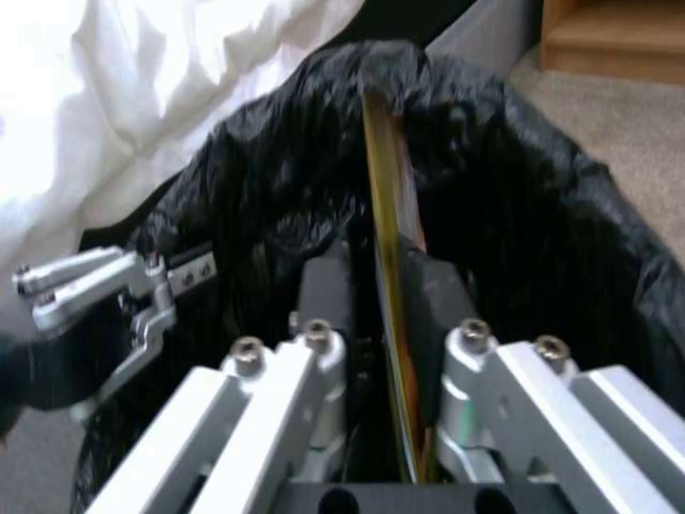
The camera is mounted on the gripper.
Could you estimate how far the point at (652,65) is from the camera?
(A) 754 mm
(B) 1122 mm
(C) 1669 mm
(A) 754 mm
Need the camera-distance difference: the point at (115,340) minus the point at (38,313). (Unit: mm)
26 mm
Distance to the point at (152,106) exceeds distance to the point at (26,348) by how much?
(A) 810 mm
(B) 281 mm
(C) 477 mm
(B) 281 mm
which one is more distant the point at (70,230) or the point at (399,33)
(A) the point at (399,33)
(B) the point at (70,230)
(A) the point at (399,33)
Next, the distance between the point at (26,348) and the point at (152,106).
(A) 626 mm
(B) 343 mm
(B) 343 mm
How far off is the point at (38,313) from the point at (115,340)? (Unit: mm)
32 mm
